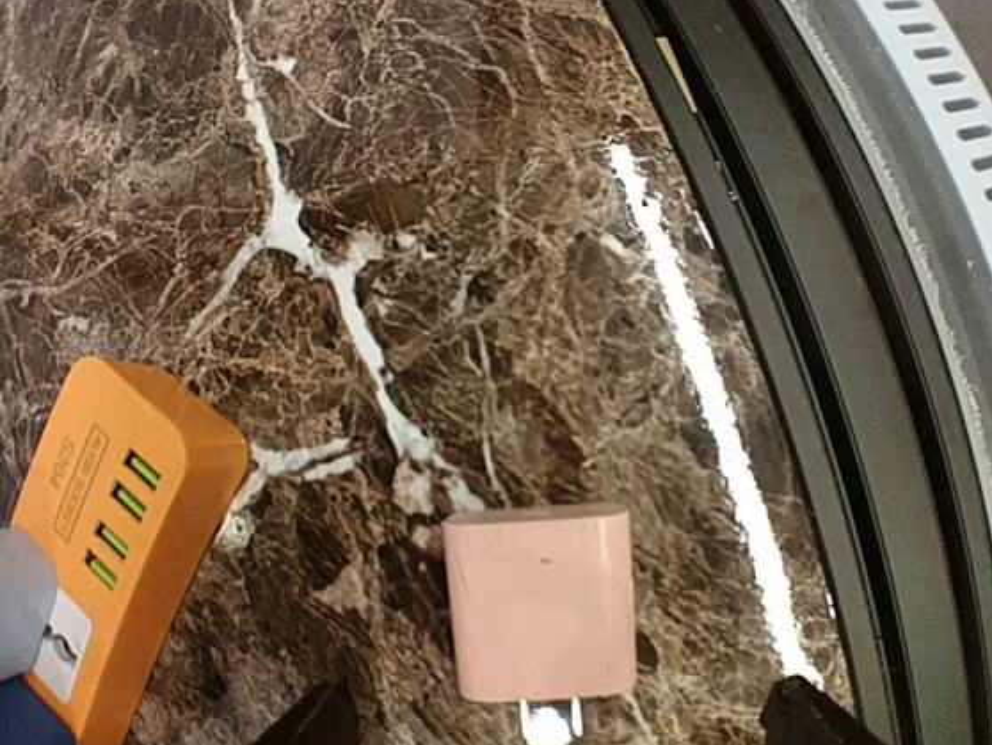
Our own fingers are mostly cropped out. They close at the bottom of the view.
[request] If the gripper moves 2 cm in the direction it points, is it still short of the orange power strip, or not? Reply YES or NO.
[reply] YES
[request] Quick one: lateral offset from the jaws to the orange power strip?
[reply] Maybe 10.4 cm to the left.
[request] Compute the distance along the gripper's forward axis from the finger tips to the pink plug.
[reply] That'd be 3.3 cm.
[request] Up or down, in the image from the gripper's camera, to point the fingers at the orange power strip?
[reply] The gripper should go up.
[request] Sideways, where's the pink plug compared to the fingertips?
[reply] Approximately 0.5 cm to the left.
